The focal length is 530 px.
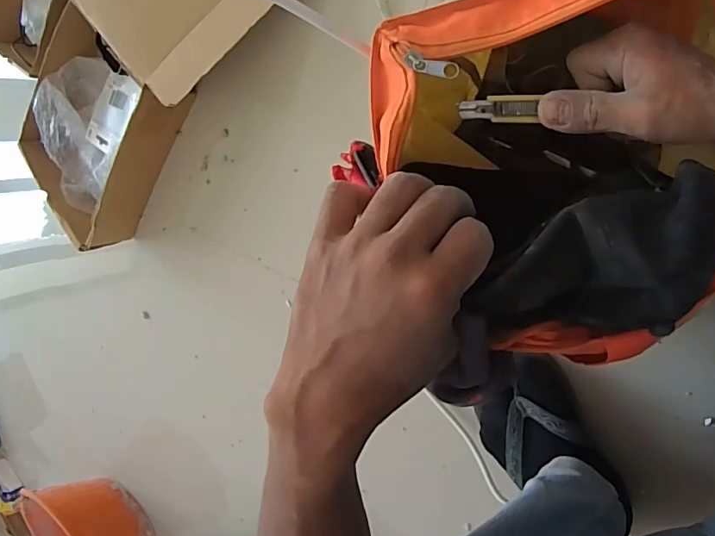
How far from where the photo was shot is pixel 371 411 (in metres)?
0.251

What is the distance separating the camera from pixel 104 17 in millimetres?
592

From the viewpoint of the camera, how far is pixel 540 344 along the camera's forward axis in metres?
0.294

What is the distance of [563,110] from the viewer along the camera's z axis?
0.868ft

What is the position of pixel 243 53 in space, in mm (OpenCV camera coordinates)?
(-150, -253, 606)

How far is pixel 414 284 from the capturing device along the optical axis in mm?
231

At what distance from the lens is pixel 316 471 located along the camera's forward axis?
0.264 meters

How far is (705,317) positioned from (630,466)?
19.3 centimetres

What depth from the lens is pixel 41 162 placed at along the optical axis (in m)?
0.704

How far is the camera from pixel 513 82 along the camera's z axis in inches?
17.52

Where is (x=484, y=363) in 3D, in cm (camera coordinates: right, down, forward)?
(6.8, 5.3, 28.3)

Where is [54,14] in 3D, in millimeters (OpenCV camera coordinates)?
(-493, -345, 653)

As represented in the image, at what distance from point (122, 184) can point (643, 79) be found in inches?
24.36

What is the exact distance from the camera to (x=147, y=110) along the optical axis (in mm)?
588

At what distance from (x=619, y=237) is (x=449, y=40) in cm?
13.7
